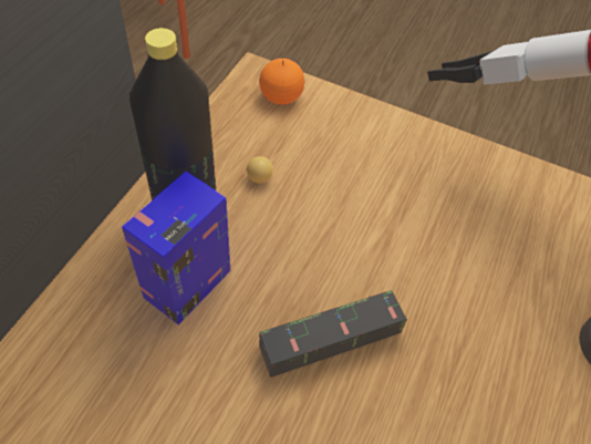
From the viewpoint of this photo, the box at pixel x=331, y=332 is 73 cm away.
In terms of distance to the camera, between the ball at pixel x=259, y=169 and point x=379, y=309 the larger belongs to the ball at pixel x=259, y=169.
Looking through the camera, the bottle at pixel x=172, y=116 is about 65 cm away.
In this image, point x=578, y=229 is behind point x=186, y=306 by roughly 13 cm.
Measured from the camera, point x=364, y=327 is 74 cm away.
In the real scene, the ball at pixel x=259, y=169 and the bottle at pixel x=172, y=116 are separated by 24 cm, point to point.
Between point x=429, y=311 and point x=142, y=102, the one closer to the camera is point x=142, y=102.
